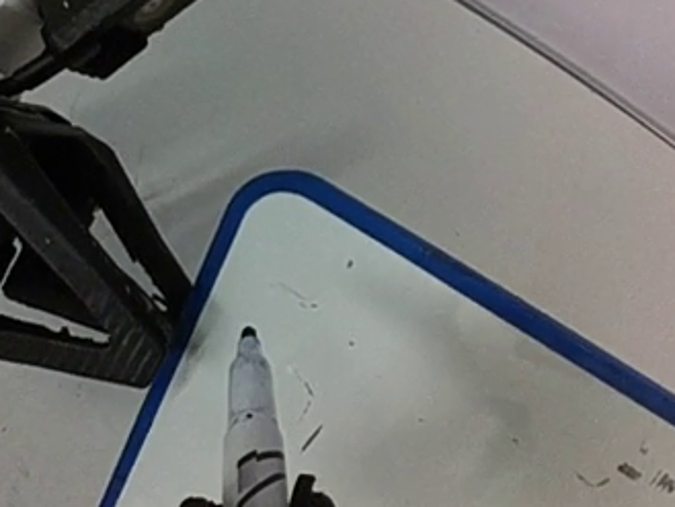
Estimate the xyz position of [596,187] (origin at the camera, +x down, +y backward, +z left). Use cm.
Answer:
(-4.4, -49.2, -18.9)

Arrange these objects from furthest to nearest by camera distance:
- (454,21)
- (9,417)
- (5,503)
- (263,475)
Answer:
(454,21), (9,417), (5,503), (263,475)

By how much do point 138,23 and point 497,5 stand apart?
0.51m

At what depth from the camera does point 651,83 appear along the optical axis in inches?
22.04

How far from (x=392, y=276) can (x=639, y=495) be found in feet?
0.29

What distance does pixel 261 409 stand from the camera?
11.9 centimetres

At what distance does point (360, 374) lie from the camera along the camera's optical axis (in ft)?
0.62

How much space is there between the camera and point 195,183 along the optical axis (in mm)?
437

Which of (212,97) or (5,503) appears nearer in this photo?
(5,503)

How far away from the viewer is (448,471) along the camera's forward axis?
0.18 m

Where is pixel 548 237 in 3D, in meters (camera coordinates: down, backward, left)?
(-0.009, -0.456, -0.140)

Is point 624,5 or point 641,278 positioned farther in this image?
point 624,5

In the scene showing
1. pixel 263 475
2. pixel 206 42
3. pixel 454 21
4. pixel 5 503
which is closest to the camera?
pixel 263 475

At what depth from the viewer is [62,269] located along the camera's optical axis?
0.579ft

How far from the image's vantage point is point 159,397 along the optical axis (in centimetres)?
22.2

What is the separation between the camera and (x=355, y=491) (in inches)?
7.74

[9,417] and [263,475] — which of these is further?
[9,417]

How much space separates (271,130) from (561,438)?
348 mm

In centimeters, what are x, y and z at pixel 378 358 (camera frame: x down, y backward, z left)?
(2.8, -18.7, -1.1)

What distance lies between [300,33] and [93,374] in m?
0.42

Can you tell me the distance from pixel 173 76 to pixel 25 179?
0.34 meters

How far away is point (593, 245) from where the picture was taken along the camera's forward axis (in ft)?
1.50

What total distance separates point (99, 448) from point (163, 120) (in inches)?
9.29
